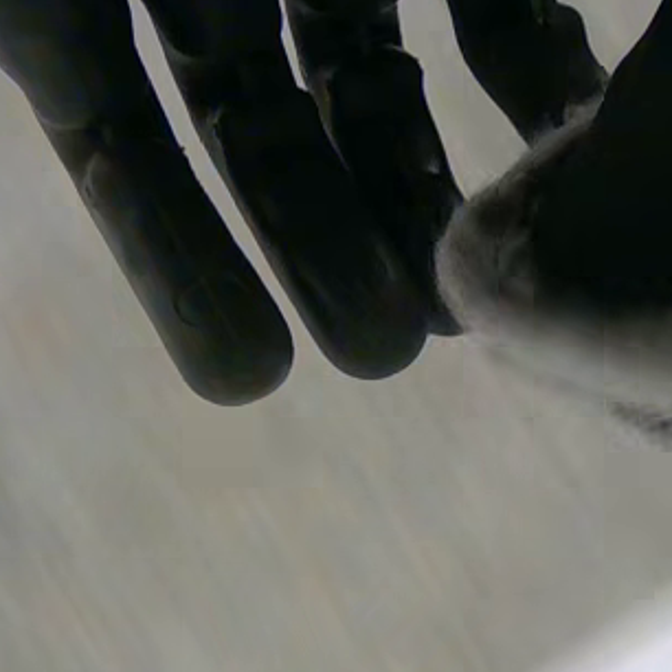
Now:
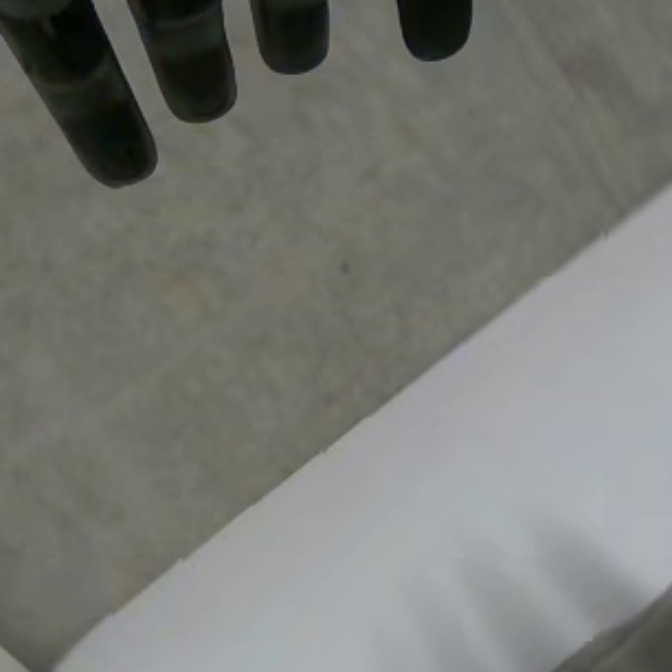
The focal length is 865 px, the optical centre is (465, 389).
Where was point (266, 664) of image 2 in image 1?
out of view
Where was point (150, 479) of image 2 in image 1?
out of view
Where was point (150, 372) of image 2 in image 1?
[272, 654]
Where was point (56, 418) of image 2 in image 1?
out of view
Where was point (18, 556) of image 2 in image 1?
out of view
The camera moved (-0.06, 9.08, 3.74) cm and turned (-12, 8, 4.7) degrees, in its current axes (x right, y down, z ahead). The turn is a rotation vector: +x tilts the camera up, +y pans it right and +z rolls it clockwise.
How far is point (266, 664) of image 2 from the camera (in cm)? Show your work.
In image 1: out of view, so can't triangulate
Depth ≈ 47.6 cm
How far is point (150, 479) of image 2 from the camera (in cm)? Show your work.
In image 1: out of view, so can't triangulate
Depth ≈ 62.8 cm
